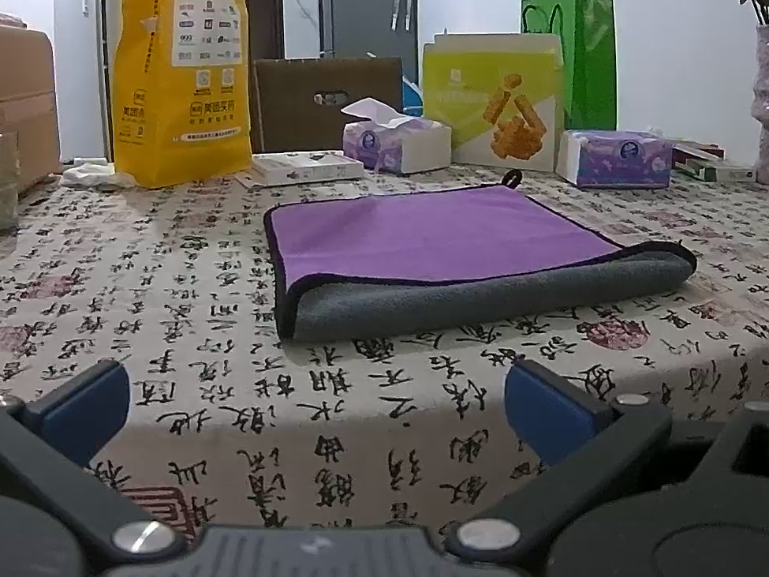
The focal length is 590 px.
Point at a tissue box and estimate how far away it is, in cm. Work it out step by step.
Location: (390, 141)
Opposite edges: (346, 124), (450, 162)
Span in pixels = sqrt((450 - 346)^2 + (162 - 124)^2) = 111 px
Physical span ≈ 16.2 cm
Distance = focal length * physical span / span in pixels = 590 * 16.2 / 111 = 86.1 cm
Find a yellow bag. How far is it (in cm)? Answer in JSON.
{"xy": [179, 80], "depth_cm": 73.7}
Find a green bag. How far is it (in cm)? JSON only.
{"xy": [582, 20], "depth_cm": 80.2}
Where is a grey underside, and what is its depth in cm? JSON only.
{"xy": [337, 309], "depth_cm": 33.2}
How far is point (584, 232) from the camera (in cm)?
50.2
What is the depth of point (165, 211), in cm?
65.1
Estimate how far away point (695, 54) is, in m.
0.998
